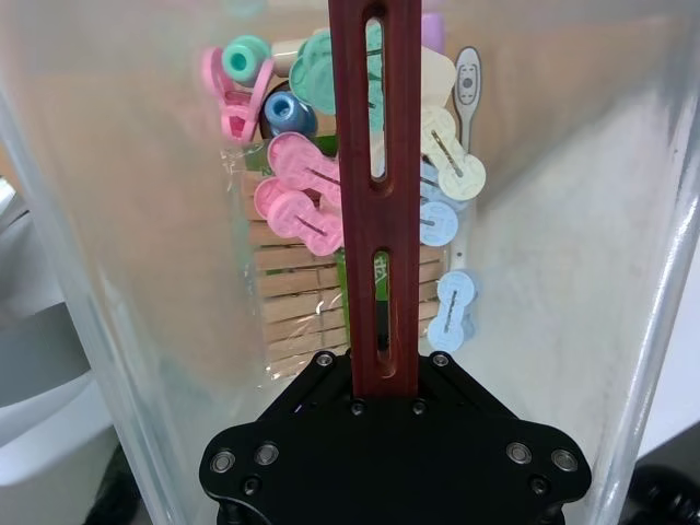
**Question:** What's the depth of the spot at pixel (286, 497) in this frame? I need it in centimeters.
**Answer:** roughly 10.0 centimeters

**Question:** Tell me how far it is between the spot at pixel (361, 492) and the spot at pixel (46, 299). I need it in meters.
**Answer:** roughly 0.634 meters

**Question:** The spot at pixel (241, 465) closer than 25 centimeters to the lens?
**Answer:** yes

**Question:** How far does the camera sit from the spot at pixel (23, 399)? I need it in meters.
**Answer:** roughly 0.409 meters

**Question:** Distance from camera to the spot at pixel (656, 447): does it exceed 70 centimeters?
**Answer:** no

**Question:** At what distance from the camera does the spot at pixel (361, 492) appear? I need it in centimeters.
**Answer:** roughly 10.0 centimeters

